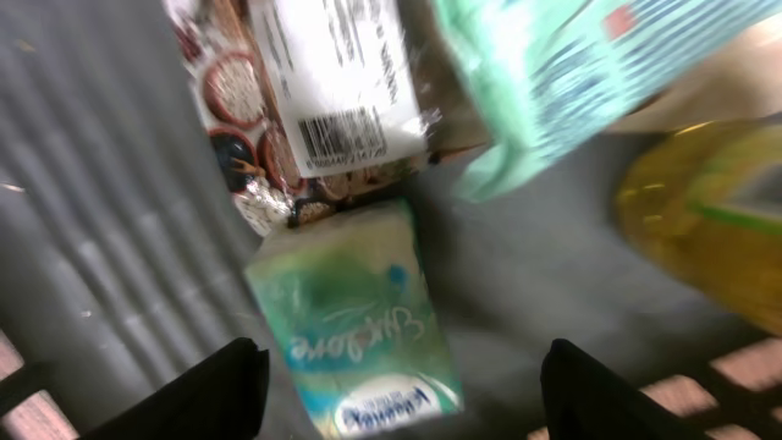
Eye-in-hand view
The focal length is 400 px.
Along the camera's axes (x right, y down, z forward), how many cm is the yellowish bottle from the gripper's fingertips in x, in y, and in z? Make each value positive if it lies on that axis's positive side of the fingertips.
(8.8, -4.0, 1.6)
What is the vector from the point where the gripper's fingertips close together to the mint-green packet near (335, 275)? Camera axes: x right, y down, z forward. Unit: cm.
(-1.5, -1.9, 1.5)
